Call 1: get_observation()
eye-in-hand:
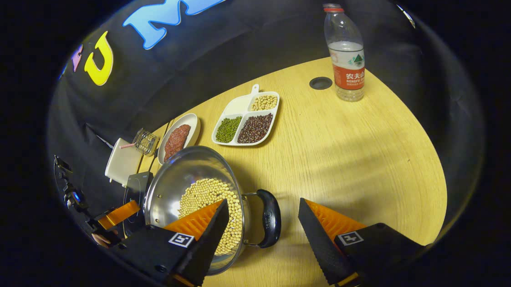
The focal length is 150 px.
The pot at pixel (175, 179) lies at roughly 29 cm from the camera.
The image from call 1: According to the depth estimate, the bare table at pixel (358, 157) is 17 cm from the camera.
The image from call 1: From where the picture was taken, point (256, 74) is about 44 cm away.
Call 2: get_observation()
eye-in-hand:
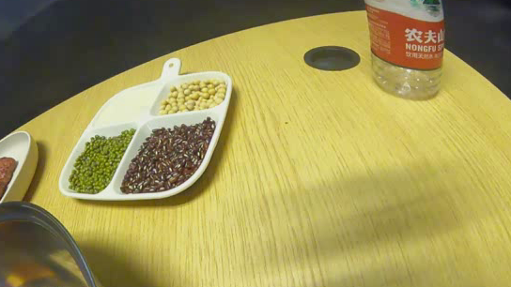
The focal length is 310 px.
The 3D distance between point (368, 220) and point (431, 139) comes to 9 cm.
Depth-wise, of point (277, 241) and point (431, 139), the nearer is point (277, 241).
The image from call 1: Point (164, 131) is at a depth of 59 cm.
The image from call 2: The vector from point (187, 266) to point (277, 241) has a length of 6 cm.
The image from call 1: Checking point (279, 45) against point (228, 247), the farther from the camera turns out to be point (279, 45).
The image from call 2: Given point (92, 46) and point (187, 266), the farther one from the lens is point (92, 46).
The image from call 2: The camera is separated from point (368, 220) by 16 cm.
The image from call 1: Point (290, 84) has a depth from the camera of 35 cm.
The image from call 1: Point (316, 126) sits 24 cm from the camera.
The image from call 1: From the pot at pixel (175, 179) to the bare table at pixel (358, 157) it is 36 cm.
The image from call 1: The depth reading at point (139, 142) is 48 cm.
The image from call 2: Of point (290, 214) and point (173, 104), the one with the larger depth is point (173, 104).
